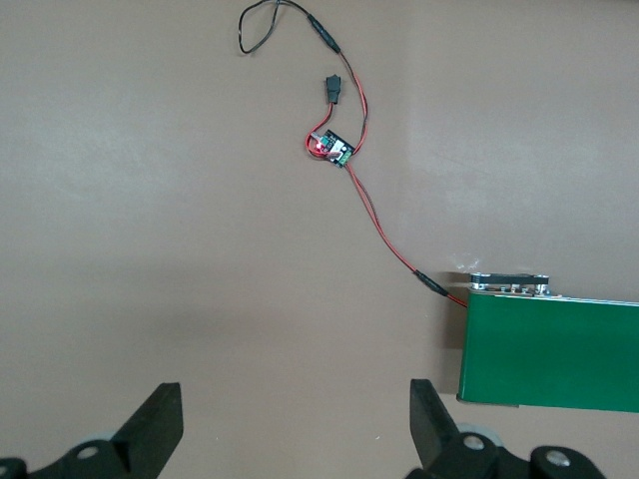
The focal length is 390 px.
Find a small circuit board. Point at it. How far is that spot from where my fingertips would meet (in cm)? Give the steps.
Where the fingertips would meet: pixel (298, 390), depth ≈ 16.4 cm
Small circuit board: pixel (337, 150), depth ≈ 55.6 cm
Ahead = object depth - fingertip depth = 55.6 - 16.4 = 39.2 cm
Right of the fingertips ≈ 3.2 cm
Down from the fingertips ≈ -19.7 cm
Distance = √(ahead² + right² + down²) = √(39.2² + 3.2² + (-19.7)²) = 44.0 cm
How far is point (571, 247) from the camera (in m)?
0.577
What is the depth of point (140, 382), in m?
0.599
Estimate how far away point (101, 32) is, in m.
0.557
